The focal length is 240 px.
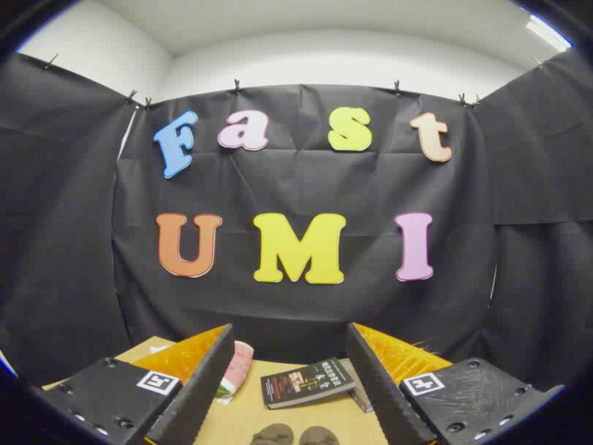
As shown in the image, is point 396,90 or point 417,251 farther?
point 396,90

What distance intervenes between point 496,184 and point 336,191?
0.808m

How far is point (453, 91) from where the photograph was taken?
0.999 meters

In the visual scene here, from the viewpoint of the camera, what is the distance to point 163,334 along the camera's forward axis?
0.898 m

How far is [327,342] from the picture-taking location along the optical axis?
0.826 m

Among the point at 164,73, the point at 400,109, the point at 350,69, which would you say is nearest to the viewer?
the point at 400,109

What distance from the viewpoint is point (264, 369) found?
0.687m

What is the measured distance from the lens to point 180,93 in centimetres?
123.8

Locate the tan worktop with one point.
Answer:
(263, 423)

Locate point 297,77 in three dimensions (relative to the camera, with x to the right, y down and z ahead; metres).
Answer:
(0.001, -0.973, 1.128)

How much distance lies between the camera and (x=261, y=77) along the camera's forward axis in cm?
116.1

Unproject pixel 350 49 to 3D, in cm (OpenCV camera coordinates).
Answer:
(36.6, -136.2, 114.7)

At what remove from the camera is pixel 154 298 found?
91.0cm

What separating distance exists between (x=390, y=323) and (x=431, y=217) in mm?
521

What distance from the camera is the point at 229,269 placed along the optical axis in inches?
35.94

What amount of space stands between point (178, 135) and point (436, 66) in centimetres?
175.1

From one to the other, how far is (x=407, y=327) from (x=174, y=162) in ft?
4.471
